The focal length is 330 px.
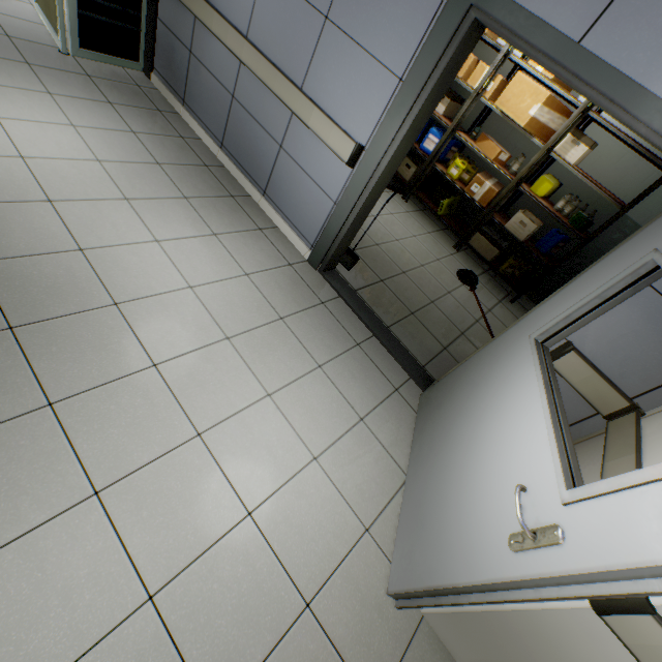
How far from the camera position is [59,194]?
7.88 feet

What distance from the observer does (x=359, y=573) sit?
1.79 meters

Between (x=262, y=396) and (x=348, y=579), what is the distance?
111 cm

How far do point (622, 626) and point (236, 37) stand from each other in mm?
4441

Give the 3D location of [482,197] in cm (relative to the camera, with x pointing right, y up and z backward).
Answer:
(222, 197, -486)

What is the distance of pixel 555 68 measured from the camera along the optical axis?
5.66 ft

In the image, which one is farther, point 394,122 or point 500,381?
point 394,122

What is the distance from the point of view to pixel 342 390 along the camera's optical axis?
8.20 ft

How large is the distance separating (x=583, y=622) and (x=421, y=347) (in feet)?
7.47

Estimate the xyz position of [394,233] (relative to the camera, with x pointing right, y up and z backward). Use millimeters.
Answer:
(890, 1368, -4633)

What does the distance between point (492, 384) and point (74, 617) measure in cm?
221

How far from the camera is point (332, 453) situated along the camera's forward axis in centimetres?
214

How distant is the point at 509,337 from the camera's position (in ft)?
6.95

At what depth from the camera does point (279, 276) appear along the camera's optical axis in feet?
9.72

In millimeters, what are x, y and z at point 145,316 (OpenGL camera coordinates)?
(-1195, 97, -2131)

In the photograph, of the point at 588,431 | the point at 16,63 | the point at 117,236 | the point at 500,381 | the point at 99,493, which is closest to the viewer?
the point at 99,493

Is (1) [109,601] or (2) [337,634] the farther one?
(2) [337,634]

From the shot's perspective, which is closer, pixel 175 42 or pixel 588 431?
pixel 588 431

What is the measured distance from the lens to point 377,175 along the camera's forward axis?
101 inches

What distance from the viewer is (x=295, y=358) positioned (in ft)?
8.13

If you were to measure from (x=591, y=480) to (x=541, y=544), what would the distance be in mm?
872

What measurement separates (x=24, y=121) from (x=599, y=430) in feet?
15.9

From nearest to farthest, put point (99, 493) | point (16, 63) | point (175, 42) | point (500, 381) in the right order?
1. point (99, 493)
2. point (500, 381)
3. point (16, 63)
4. point (175, 42)
